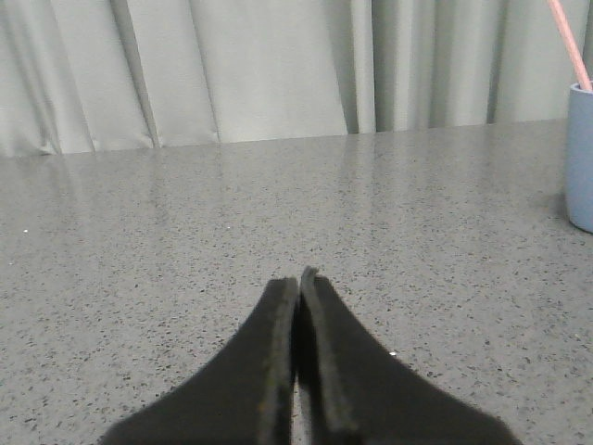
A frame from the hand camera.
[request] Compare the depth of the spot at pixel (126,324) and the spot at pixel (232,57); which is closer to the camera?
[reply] the spot at pixel (126,324)
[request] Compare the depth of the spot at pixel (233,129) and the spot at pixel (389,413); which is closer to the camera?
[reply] the spot at pixel (389,413)
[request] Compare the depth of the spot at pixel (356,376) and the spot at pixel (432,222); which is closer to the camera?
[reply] the spot at pixel (356,376)
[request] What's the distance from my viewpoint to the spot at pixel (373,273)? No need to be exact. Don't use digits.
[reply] thirty-one centimetres
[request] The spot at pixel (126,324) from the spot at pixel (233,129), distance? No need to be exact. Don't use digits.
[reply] forty-five centimetres
